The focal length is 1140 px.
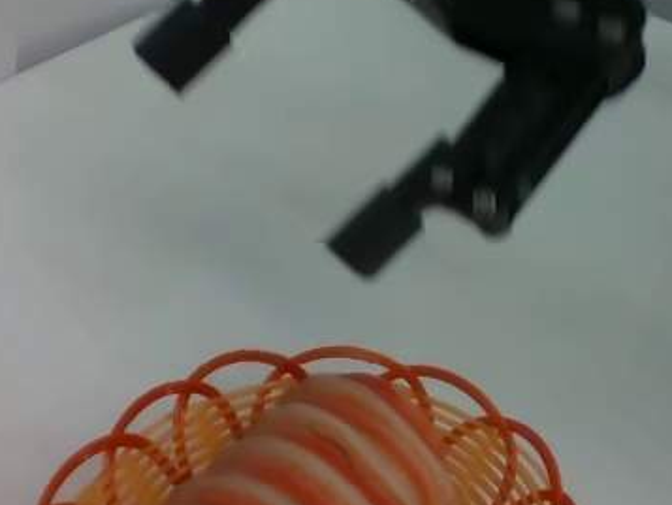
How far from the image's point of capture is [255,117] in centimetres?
55.5

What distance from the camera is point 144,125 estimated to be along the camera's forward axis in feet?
1.732

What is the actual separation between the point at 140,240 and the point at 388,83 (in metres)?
0.208

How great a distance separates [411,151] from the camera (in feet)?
1.826

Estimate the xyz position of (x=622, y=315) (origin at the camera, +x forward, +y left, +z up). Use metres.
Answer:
(0.478, -0.119, -0.026)

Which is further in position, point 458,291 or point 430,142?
point 430,142

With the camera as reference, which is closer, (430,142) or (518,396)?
(518,396)

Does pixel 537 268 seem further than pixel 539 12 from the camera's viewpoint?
Yes

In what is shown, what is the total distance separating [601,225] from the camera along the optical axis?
534mm

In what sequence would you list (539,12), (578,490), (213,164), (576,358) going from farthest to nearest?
(213,164) > (576,358) > (578,490) > (539,12)

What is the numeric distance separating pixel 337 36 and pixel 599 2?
461 millimetres

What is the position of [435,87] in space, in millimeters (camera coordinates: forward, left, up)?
(620, -54, 90)

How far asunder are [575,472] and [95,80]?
0.981 ft

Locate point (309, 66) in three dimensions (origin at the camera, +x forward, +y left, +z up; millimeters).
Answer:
(610, 14, 99)

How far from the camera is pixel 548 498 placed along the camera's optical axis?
0.326 m

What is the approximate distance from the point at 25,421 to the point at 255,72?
0.276 m

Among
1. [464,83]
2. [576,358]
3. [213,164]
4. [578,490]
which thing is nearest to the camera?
[578,490]

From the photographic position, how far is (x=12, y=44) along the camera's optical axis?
534 mm

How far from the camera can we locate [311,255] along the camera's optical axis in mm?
470

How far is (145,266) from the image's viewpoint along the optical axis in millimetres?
444

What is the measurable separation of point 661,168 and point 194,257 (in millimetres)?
266

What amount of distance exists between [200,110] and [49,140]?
7.9 centimetres

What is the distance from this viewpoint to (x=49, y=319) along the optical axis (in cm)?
40.9
